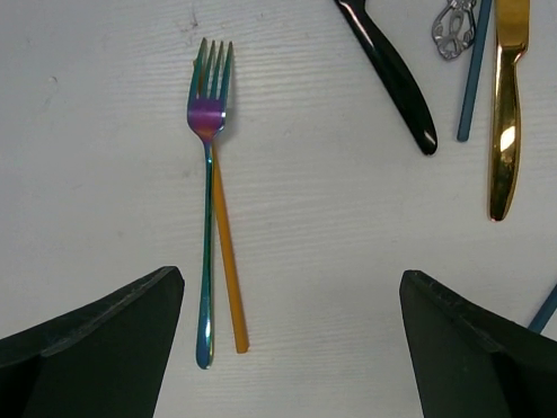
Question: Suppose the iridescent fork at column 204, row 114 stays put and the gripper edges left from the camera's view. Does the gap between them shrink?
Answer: Yes

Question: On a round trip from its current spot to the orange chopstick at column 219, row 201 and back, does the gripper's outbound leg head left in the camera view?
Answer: Yes

